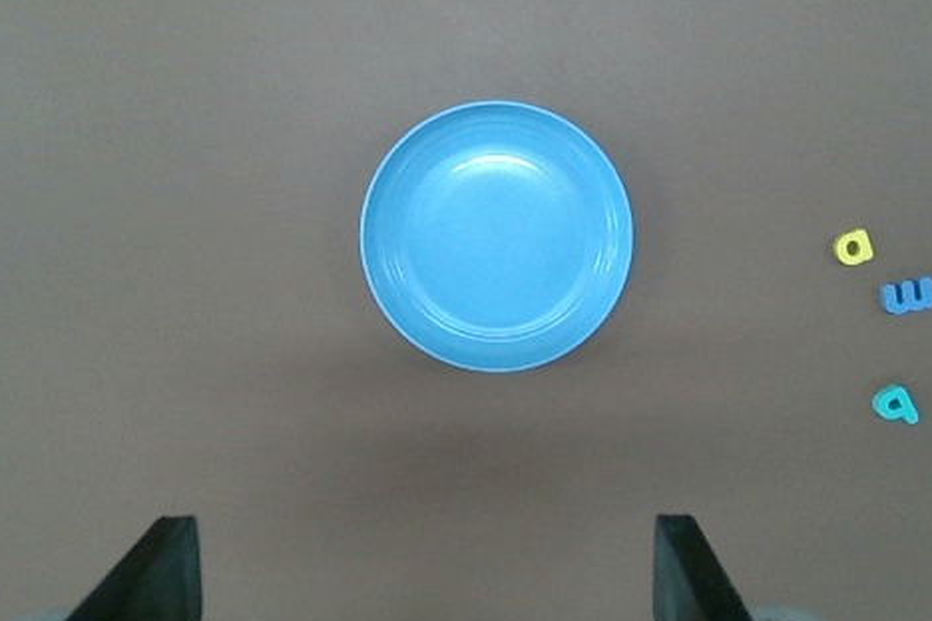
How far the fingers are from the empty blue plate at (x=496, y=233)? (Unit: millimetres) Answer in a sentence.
The empty blue plate at (x=496, y=233) is located 420 millimetres from the end effector's fingertips.
